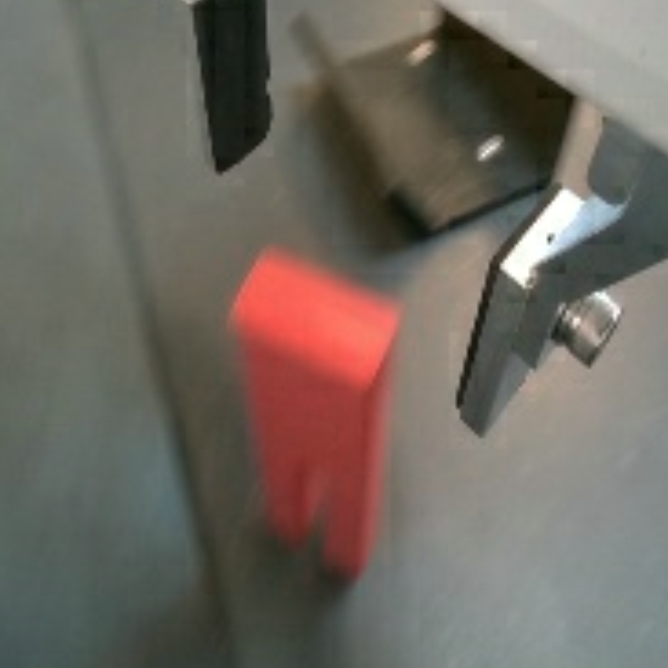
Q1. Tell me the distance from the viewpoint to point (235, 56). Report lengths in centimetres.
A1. About 14.4 cm

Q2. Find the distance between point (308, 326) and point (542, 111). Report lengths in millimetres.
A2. About 215 mm

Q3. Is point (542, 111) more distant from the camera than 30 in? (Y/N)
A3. N

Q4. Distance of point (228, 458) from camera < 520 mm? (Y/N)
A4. Y

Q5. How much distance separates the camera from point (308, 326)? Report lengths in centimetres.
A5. About 14.2 cm

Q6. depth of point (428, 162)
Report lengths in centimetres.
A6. About 31.6 cm

